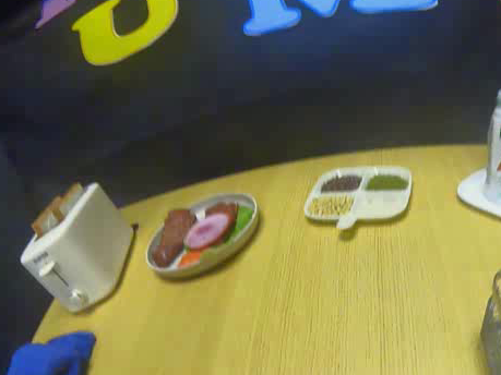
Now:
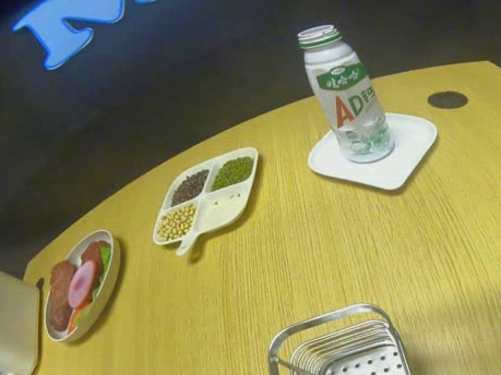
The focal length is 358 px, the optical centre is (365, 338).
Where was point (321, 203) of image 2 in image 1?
[466, 223]
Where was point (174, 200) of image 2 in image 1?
[323, 189]
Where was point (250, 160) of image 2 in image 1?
[403, 177]
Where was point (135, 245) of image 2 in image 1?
[272, 215]
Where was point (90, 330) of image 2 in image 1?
[206, 271]
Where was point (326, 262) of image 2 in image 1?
[477, 264]
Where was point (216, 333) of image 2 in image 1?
[370, 295]
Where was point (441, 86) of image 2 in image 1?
out of view
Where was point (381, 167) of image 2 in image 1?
out of view
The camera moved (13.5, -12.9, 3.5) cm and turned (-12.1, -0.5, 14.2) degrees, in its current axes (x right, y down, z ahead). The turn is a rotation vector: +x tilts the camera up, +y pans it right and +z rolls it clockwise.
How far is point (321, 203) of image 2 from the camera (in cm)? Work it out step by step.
Same point in image 1: (466, 223)
Lens distortion: too large to triangulate
Estimated depth ≈ 36.7 cm
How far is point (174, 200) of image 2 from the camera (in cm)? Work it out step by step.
Same point in image 1: (323, 189)
Lens distortion: too large to triangulate
Estimated depth ≈ 43.3 cm
